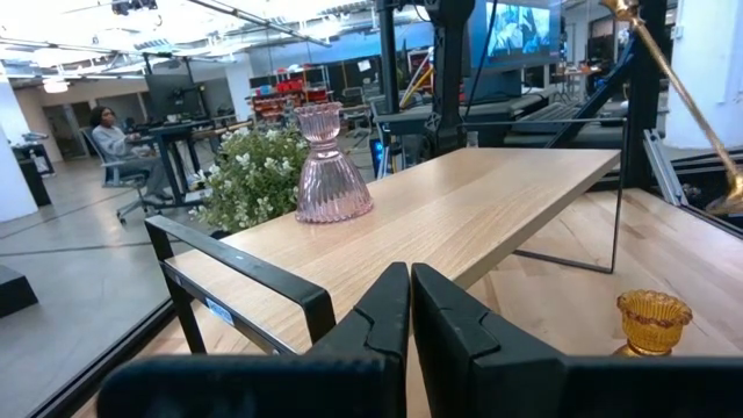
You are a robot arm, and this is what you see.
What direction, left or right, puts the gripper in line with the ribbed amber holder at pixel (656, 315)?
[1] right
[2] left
[1]
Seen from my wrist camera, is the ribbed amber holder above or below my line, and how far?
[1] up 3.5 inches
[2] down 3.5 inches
[2]
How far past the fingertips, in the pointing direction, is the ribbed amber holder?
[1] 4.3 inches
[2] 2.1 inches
[1]
